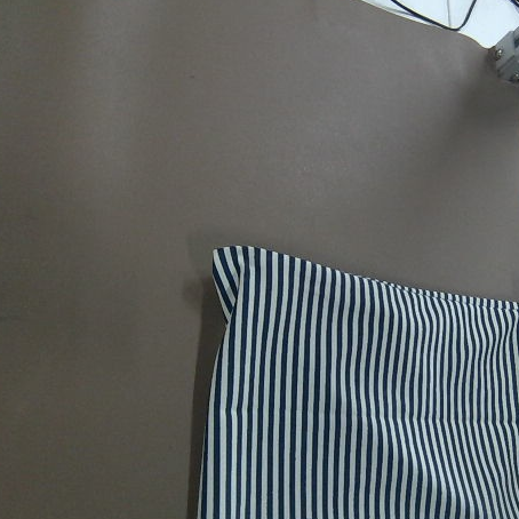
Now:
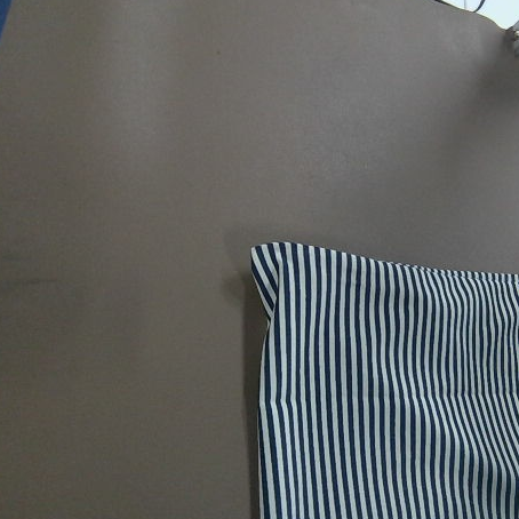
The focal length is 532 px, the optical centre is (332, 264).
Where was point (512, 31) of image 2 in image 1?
[495, 50]
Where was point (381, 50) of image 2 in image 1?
[360, 72]
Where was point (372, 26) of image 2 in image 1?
[351, 48]
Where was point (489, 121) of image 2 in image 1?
[472, 142]
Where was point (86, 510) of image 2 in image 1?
out of view
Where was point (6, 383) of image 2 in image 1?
out of view
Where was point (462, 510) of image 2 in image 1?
out of view
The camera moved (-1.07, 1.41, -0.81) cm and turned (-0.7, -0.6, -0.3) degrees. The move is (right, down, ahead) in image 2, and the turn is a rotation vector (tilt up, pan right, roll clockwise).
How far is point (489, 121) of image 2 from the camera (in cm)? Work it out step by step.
Match in image 1: (472, 142)
Lens distortion: small
Corrected for the turn = (472, 142) rotated by (0.7, 0.6, 0.3) degrees = (479, 136)
Shift in y = 136 − 121 = 15 px
Pixels from centre = 136 − 264 = -128 px
Depth = (focal length × move down − pixels from centre × move ahead) / shift = (532 × 1.41 − (-128) × (-0.81)) / 15 = (750.12 − 103.68) / 15 = 646.44 / 15 = 43.1 cm
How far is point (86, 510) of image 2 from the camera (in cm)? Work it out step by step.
Match in image 1: out of view, so can't triangulate
Depth by eye ≈ 24.2 cm
